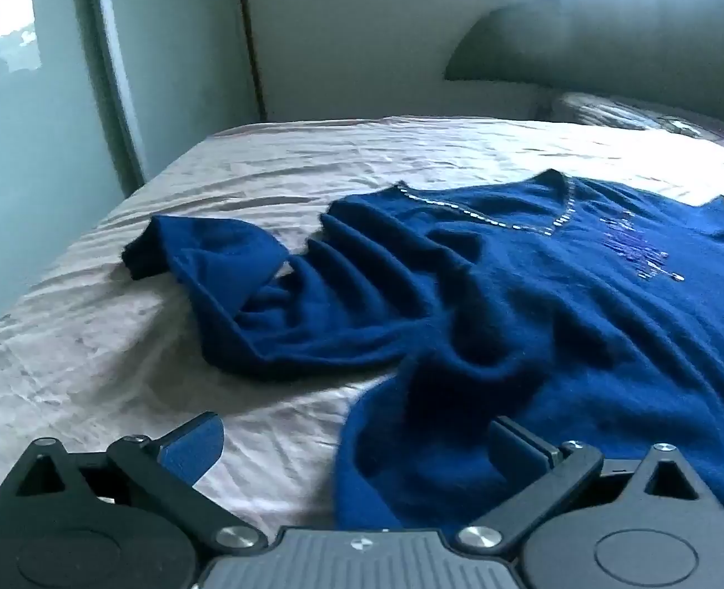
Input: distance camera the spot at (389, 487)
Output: Approximately 17.4 centimetres
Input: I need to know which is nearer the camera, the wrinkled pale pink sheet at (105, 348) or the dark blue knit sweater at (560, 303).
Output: The dark blue knit sweater
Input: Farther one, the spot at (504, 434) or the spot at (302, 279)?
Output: The spot at (302, 279)
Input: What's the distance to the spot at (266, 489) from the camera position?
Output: Approximately 17.7 centimetres
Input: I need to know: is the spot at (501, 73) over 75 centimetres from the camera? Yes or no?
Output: Yes
